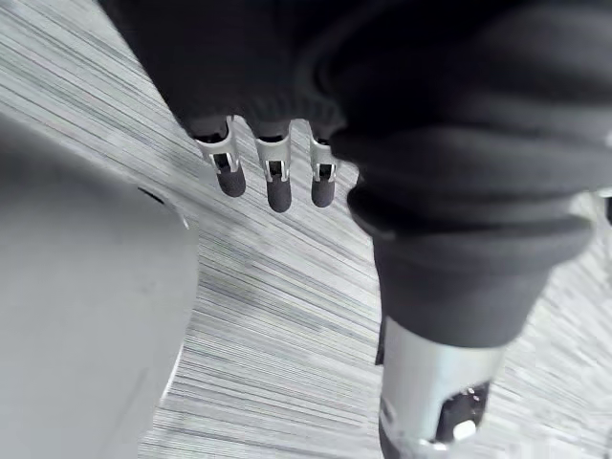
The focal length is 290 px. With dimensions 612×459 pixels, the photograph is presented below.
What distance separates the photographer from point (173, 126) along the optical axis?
20.52 inches

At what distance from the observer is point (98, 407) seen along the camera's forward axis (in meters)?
0.067

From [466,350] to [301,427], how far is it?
26.27 inches

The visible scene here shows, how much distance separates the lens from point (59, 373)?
5.9cm

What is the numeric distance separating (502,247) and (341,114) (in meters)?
0.048

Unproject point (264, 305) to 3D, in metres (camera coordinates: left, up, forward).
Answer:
(0.101, -0.134, 0.594)

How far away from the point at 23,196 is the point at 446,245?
11.5cm

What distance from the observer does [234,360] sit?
562mm

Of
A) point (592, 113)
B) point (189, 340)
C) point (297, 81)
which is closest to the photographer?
point (592, 113)

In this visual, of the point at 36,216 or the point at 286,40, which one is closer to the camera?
the point at 286,40

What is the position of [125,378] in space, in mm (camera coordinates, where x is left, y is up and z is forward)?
(48, -35, 74)

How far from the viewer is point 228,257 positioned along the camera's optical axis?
1.842ft

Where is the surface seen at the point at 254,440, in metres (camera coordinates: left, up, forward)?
(0.116, -0.396, 0.576)

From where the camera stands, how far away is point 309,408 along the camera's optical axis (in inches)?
25.10

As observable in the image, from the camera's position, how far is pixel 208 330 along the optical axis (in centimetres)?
54.0

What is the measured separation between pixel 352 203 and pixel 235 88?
0.147ft

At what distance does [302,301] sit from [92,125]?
49.1 centimetres

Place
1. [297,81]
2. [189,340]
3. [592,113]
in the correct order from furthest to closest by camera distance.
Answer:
[189,340], [297,81], [592,113]

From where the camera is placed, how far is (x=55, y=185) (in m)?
0.093

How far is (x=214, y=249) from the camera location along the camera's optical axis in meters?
0.549

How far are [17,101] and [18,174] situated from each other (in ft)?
1.684

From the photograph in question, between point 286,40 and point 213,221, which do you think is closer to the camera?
point 286,40
